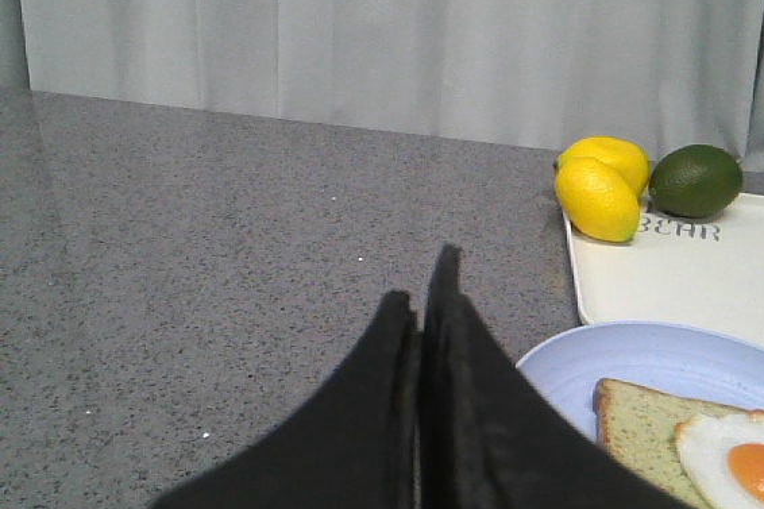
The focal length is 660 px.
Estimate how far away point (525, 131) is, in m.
0.755
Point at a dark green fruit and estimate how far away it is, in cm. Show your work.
Position in the image: (697, 180)
Opposite edges: (695, 145), (695, 218)
Span in pixels = 218 - 145 = 73 px
Physical span ≈ 6.6 cm
Distance = focal length × physical span / span in pixels = 660 × 6.6 / 73 = 59.7 cm
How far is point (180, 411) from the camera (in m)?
0.358
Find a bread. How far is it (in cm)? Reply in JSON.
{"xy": [637, 416], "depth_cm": 35.1}
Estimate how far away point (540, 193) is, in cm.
64.6
